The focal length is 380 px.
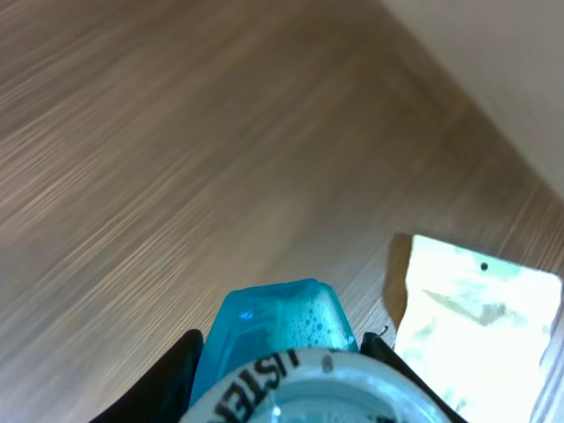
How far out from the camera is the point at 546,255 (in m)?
0.405

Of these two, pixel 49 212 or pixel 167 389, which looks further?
pixel 49 212

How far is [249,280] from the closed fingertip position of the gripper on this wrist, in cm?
21.3

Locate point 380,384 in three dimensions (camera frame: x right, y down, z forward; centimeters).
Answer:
(1.7, 3.0, 6.5)

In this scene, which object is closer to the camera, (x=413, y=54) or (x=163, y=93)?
(x=163, y=93)

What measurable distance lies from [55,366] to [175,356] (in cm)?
23.5

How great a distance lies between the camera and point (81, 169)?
0.282 m

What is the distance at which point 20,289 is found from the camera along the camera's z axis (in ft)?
0.846

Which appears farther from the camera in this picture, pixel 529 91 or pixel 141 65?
pixel 529 91

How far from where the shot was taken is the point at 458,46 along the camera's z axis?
38.4cm

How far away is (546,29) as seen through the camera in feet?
1.058

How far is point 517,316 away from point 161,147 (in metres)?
0.371

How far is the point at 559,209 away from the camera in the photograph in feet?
1.391

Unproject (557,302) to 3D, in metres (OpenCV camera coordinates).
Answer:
(0.290, 0.096, 0.394)

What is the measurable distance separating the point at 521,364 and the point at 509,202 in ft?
0.535

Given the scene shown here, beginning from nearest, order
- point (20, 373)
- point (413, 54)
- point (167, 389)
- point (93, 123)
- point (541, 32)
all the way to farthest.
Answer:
1. point (167, 389)
2. point (20, 373)
3. point (93, 123)
4. point (541, 32)
5. point (413, 54)

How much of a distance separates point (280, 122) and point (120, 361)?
0.743 ft

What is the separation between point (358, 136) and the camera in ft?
1.182

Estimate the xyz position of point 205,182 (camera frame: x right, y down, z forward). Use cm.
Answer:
(-6.2, -2.3, 30.8)

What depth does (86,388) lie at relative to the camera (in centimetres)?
25.9

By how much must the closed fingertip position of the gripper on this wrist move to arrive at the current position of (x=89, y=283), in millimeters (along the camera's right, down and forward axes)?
(-137, 17, 176)

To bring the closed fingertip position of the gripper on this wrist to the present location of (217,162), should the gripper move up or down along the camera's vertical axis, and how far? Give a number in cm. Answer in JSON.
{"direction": "up", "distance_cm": 7.5}

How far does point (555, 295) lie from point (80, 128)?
47.6 centimetres

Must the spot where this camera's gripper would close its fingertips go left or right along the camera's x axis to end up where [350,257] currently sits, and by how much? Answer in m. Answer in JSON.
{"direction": "right", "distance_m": 0.060}

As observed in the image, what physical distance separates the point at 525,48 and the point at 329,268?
0.271 metres

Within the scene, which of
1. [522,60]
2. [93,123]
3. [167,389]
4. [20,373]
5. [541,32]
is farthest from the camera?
[522,60]

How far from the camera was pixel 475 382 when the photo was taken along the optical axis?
346 mm
